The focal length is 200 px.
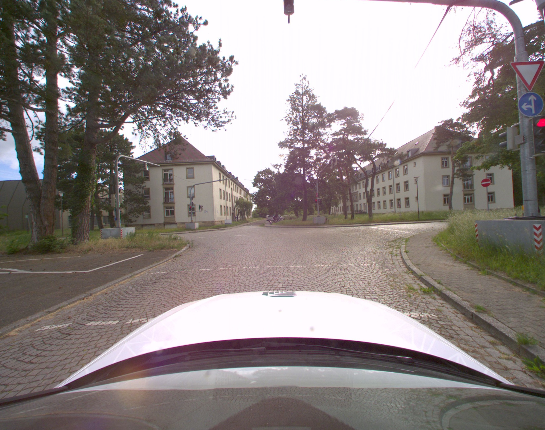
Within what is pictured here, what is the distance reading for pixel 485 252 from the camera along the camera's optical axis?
204 inches

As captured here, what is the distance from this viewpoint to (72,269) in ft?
22.3

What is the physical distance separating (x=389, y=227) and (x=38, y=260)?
2212 centimetres

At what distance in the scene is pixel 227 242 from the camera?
12493 mm

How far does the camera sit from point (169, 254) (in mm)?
8720

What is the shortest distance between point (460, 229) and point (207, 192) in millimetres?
37291

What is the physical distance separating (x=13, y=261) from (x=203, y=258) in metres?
7.59

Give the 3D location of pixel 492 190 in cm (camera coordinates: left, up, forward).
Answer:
(-4080, 436, 3857)

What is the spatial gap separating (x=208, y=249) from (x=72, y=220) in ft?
26.4

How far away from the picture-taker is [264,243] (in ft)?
36.6

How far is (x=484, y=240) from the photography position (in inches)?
208

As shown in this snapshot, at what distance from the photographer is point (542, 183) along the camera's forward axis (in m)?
14.7

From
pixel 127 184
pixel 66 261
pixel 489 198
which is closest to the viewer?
pixel 66 261

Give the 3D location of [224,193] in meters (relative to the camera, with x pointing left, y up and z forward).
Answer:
(11.87, 4.63, 46.95)

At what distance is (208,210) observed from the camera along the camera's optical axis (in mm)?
38027

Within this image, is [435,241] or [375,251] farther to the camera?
[435,241]

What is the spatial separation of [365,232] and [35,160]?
19985 mm

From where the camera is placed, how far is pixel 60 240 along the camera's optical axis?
10.8 m

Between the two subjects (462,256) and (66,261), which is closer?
(462,256)

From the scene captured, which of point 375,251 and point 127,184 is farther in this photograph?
point 127,184

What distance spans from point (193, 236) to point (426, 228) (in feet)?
63.6

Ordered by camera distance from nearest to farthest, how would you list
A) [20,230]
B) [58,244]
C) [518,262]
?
[518,262], [58,244], [20,230]

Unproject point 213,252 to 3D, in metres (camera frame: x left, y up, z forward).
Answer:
(2.79, -1.72, 9.06)
